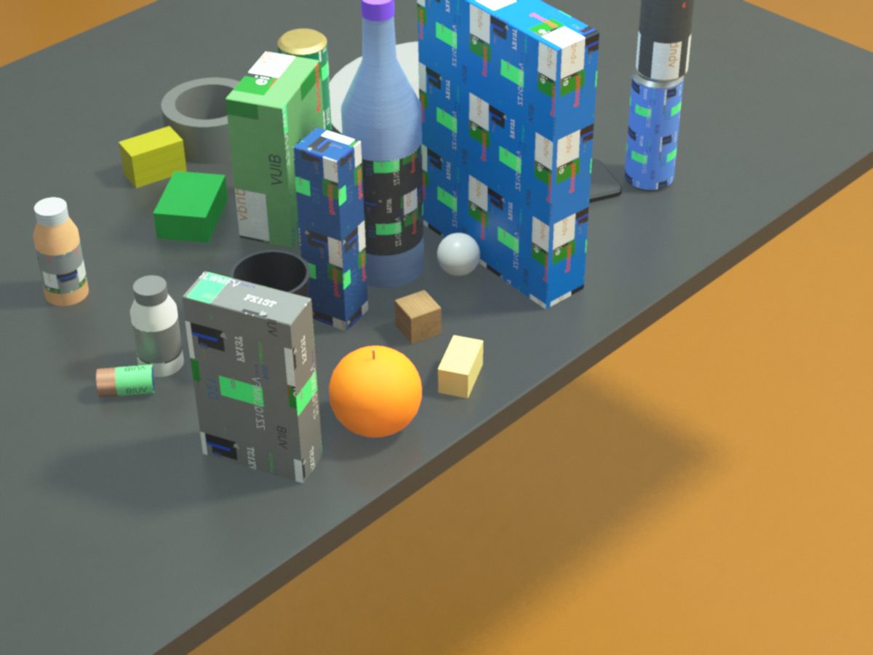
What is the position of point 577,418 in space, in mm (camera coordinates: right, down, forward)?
(215, 138, 2472)

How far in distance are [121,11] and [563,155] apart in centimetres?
222.5

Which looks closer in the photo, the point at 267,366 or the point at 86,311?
the point at 267,366

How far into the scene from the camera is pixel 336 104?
1.856 meters

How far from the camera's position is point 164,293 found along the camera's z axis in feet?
4.834

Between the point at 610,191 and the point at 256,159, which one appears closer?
the point at 256,159

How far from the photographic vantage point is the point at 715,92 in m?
1.908

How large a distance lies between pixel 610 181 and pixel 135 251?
1.671 feet

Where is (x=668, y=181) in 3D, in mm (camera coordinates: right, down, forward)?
(249, -157, 1744)

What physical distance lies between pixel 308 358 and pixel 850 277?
1615 millimetres

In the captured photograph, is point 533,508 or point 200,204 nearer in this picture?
point 200,204

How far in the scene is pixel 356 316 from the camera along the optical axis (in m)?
1.573

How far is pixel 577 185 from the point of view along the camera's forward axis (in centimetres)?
152.5

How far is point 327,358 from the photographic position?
5.036 feet

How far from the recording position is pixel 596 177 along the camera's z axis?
1755mm

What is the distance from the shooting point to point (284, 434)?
4.511 feet

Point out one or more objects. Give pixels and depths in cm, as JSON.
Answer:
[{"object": "battery", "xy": [125, 380], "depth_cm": 147.9}, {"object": "box", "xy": [254, 375], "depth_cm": 134.5}]

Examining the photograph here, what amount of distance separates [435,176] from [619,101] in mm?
346
